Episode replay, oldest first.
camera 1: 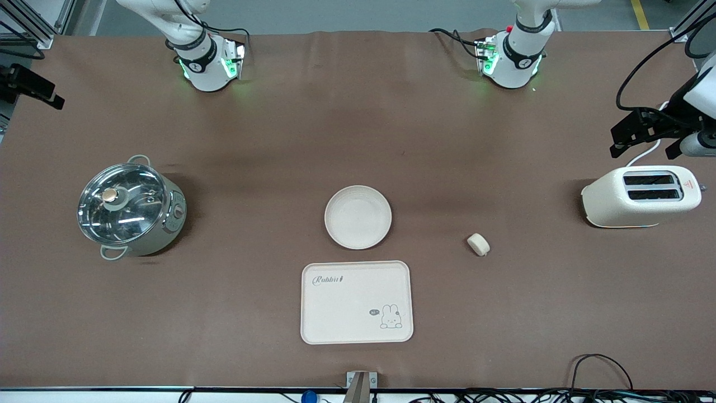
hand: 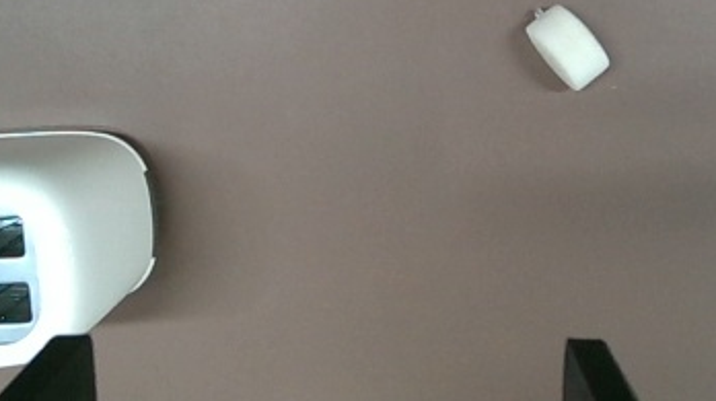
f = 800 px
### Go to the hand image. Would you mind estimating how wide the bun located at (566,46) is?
Roughly 41 millimetres.

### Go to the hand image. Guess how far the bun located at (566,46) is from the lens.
Roughly 587 millimetres.

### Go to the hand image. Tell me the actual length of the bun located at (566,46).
Roughly 68 millimetres.

